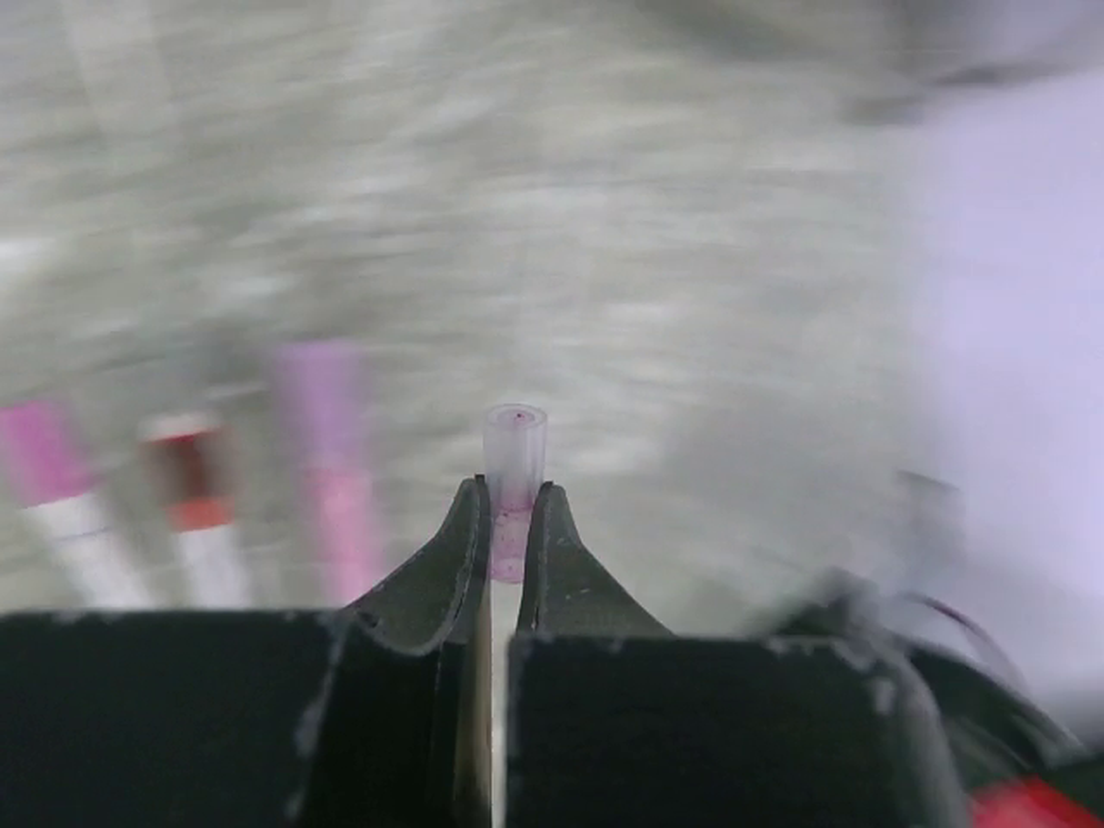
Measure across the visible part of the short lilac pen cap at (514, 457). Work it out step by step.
True span ≈ 1.2 cm
Edge pixels: (485, 457), (544, 457)
Span in pixels = 544 - 485 = 59 px
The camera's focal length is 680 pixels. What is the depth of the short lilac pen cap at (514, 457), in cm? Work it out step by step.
Depth = focal length * true span / span in pixels = 680 * 1.2 / 59 = 13.8 cm
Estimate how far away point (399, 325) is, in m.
0.29
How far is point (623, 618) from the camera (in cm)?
7.9
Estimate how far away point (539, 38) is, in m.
0.33
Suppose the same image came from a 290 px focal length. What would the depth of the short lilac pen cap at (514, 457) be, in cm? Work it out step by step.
Depth = focal length * true span / span in pixels = 290 * 1.2 / 59 = 5.9 cm
